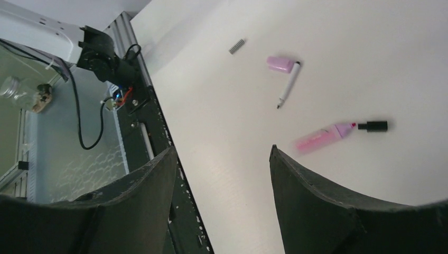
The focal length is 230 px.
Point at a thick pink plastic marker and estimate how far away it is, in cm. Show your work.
Pixel: (328, 135)
Opposite edges: (297, 148), (355, 124)
Size in pixels = sqrt((355 - 297)^2 + (148 - 124)^2) = 63 px
True size: about 8.6 cm
Distance from the camera = focal length * true size / size in pixels = 230 * 8.6 / 63 = 31.4 cm
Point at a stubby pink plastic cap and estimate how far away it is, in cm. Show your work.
Pixel: (280, 64)
Opposite edges: (267, 61), (292, 67)
Size in pixels = sqrt((292 - 267)^2 + (67 - 61)^2) = 26 px
True size: about 4.5 cm
Distance from the camera = focal length * true size / size in pixels = 230 * 4.5 / 26 = 39.8 cm
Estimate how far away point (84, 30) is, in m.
0.464
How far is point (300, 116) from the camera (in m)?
0.358
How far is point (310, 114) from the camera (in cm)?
35.3
